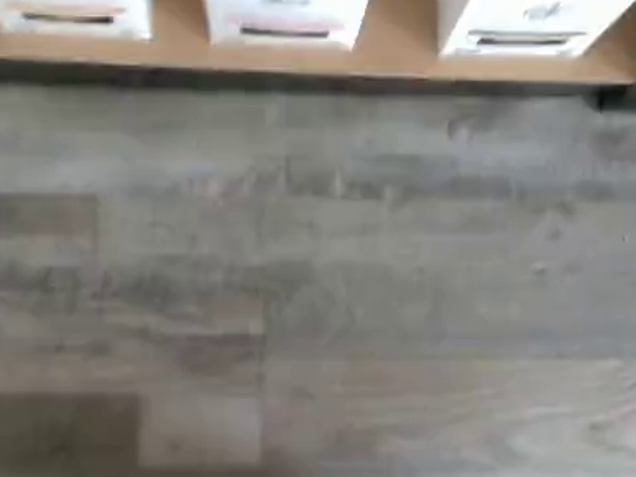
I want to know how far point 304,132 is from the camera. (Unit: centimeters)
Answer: 89.8 centimeters.
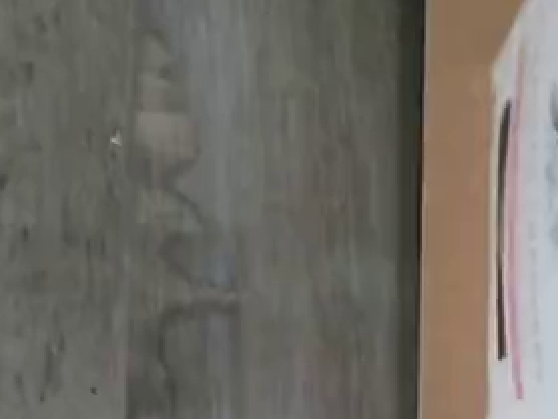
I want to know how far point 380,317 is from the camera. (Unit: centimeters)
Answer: 42.6 centimeters.
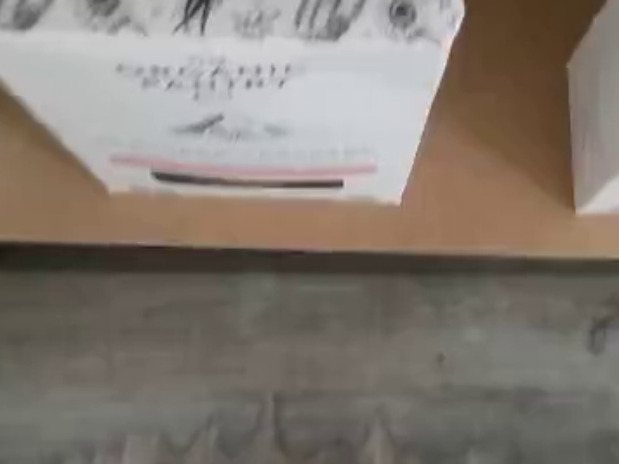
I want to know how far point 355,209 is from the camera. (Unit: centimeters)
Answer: 43.1 centimeters.
